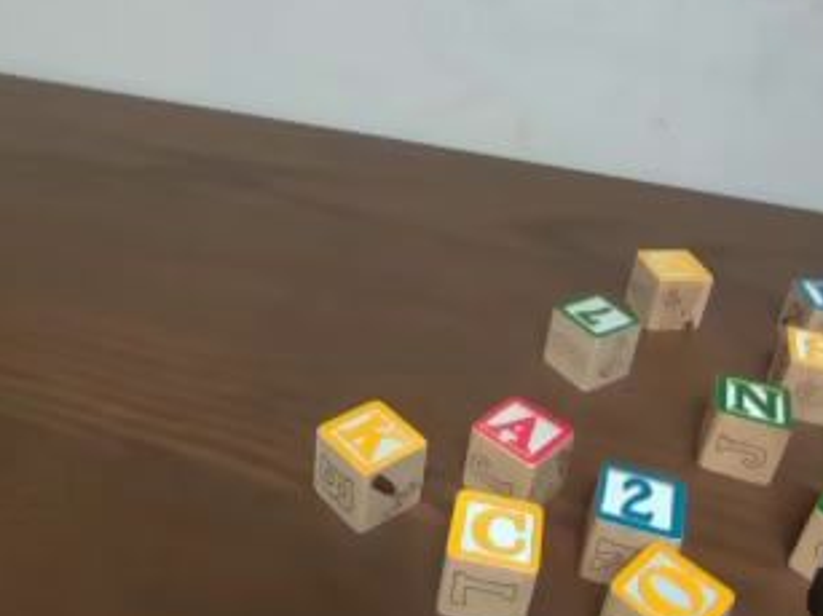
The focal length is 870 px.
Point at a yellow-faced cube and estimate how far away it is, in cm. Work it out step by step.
Location: (668, 290)
Opposite edges: (628, 290), (711, 290)
Size in pixels = 711 − 628 = 83 px
Actual size ≈ 4.1 cm
Distance = focal length × actual size ÷ size in pixels = 870 × 4.1 ÷ 83 = 43.0 cm
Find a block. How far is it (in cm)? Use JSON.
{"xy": [668, 601], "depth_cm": 26.5}
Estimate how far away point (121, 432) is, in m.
0.351
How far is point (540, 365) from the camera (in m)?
0.413
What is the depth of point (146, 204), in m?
0.518
